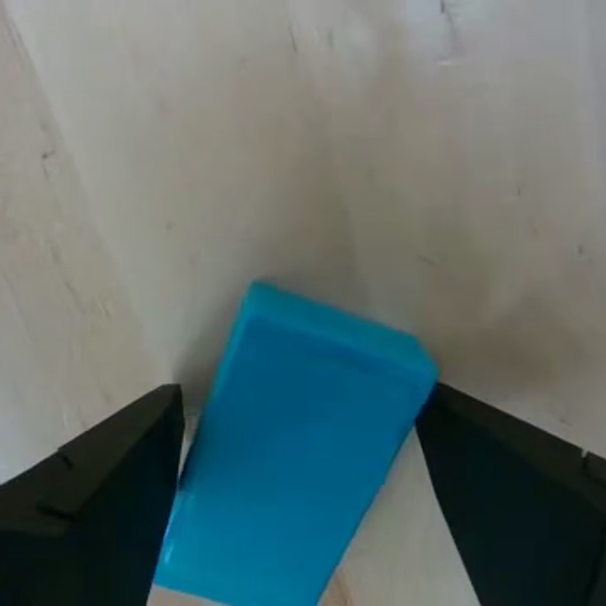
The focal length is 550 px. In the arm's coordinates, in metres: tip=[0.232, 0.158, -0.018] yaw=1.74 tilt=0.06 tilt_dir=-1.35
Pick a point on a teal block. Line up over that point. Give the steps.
Teal block: at (293, 445)
Spot straight below the gripper: (306, 403)
Error right in the picture: about -0.002 m
Error up in the picture: about 0.003 m
Picture right, in the arm's axes = (cos(yaw), sin(yaw)) = (cos(1.74), sin(1.74)) = (-0.168, 0.986)
Picture up, in the arm's axes = (-sin(yaw), cos(yaw)) = (-0.986, -0.168)
Move = error right * picture right + error up * picture up = -0.002 * (-0.168, 0.986) + 0.003 * (-0.986, -0.168) = (-0.003, -0.002) m
New position = tip + move = (0.232, 0.158) + (-0.003, -0.002) = (0.229, 0.156) m
Distance to move = sqrt((-0.003)^2 + (-0.002)^2) = 0.004 m
Lined up to begin with (within 0.02 m)? 0.004 < 0.02, so yes
